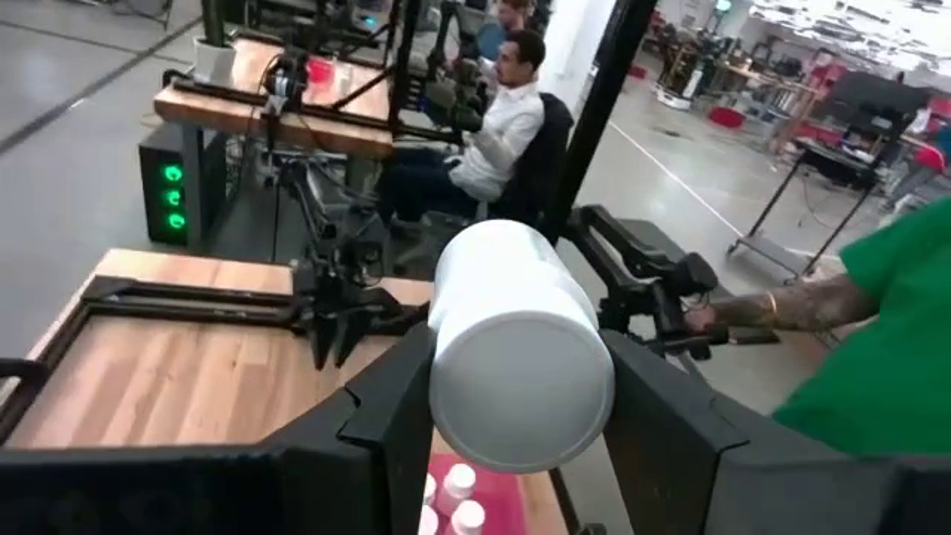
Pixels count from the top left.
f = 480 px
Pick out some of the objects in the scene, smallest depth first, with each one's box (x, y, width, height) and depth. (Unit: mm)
1. white pot: [429, 220, 185, 253], 91 mm
2. pink tray: [429, 453, 97, 82], 663 mm
3. white pot: [193, 37, 43, 51], 1753 mm
4. black office chair: [395, 92, 179, 176], 1978 mm
5. black computer tower: [138, 123, 89, 124], 2057 mm
6. red cup: [308, 58, 26, 25], 2089 mm
7. black rolling cart: [727, 73, 202, 205], 3762 mm
8. black monitor: [814, 71, 116, 66], 3762 mm

